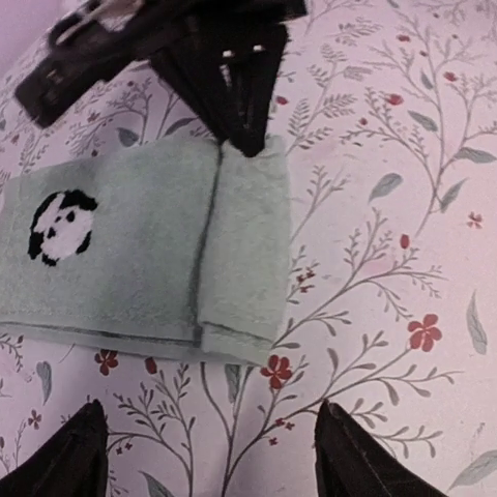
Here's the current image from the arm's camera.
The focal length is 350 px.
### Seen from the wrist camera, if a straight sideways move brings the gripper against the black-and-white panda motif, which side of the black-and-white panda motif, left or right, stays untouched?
left

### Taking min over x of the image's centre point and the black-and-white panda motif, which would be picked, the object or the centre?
the object

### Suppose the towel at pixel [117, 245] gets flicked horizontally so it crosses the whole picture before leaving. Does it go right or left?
right

